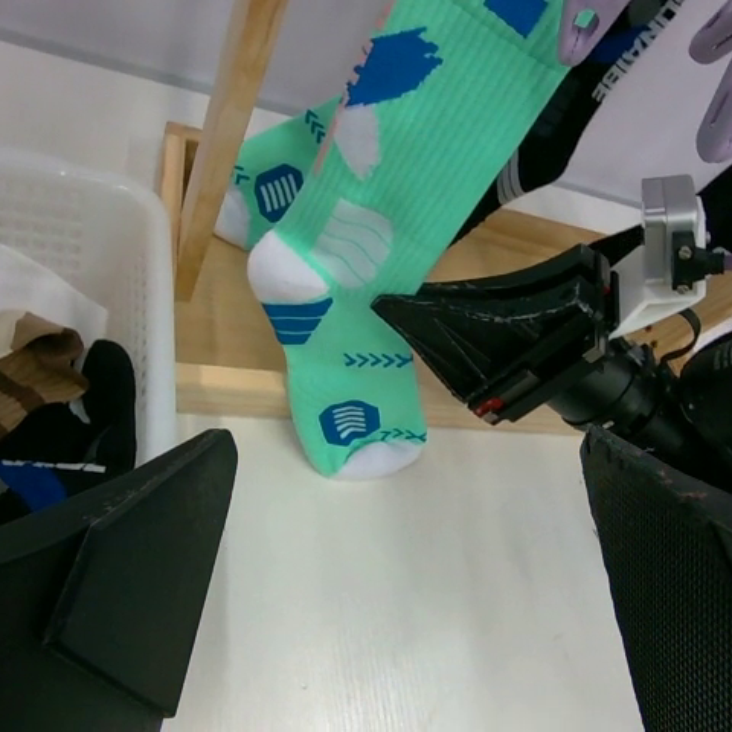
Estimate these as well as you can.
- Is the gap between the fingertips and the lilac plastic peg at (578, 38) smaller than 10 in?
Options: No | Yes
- Yes
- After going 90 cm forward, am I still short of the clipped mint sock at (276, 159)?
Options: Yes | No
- No
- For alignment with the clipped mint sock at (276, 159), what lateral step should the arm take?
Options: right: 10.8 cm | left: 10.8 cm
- left: 10.8 cm
